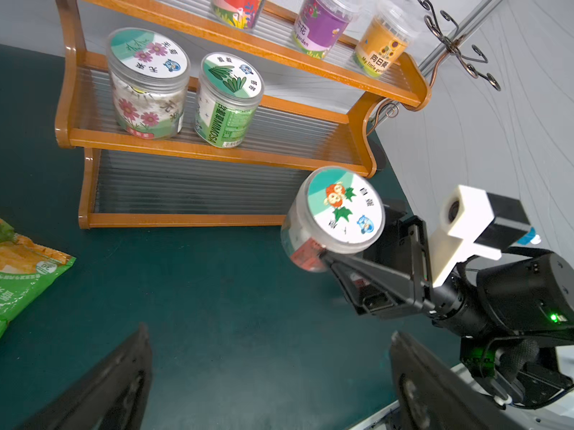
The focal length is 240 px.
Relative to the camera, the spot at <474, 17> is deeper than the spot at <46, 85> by 23.1 centimeters.
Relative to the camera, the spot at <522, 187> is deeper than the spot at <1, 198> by 28.2 centimeters.
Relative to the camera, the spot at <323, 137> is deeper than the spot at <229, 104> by 18.6 centimeters.
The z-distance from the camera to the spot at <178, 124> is 30.5 centimeters.
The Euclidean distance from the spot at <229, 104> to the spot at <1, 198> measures 36.2 centimeters.
